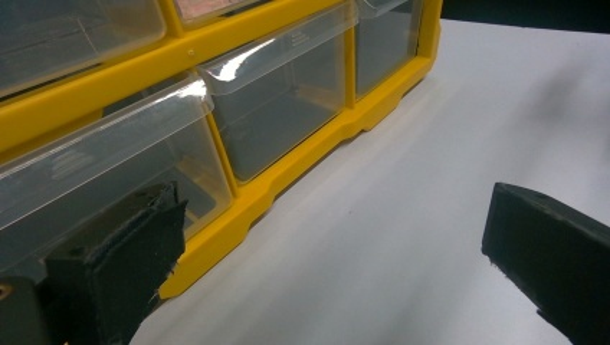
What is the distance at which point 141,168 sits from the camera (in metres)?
0.136

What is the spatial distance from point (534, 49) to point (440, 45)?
0.099 m

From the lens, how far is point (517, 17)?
0.434 meters

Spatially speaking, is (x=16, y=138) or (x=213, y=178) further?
(x=213, y=178)

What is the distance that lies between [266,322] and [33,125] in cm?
12.9

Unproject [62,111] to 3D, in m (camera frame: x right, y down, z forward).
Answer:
(-0.083, -0.021, 0.106)

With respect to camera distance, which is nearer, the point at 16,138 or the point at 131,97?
the point at 16,138

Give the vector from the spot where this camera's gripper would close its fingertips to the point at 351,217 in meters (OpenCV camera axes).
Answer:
(0.021, 0.022, 0.090)

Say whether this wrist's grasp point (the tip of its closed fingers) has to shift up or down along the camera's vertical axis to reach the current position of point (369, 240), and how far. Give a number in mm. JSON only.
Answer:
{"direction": "down", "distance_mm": 34}

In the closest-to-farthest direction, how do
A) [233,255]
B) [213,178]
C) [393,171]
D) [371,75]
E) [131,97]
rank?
[131,97], [213,178], [233,255], [393,171], [371,75]

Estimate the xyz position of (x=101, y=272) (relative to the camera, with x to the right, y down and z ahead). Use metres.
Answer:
(-0.038, 0.019, 0.058)

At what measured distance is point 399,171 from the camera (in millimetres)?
230

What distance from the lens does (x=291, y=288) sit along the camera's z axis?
17.2 centimetres

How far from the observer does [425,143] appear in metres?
0.252

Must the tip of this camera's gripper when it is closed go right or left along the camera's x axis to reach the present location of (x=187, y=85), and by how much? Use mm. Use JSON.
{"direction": "left", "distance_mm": 58}

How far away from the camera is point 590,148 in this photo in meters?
0.227

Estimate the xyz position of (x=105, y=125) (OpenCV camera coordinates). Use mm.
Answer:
(-72, -17, 112)

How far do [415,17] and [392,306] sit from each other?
25.5 cm

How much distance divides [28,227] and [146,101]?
0.061 m

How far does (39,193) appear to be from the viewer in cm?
10.1

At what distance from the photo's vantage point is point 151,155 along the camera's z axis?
0.449 ft

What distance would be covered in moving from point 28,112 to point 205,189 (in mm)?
83

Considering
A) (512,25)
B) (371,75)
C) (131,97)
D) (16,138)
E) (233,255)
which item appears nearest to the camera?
(16,138)

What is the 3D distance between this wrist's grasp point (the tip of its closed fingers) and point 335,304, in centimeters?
7.9

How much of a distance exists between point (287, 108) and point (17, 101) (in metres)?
0.133

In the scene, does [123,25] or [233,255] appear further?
[233,255]

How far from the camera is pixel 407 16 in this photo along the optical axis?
27.8 cm
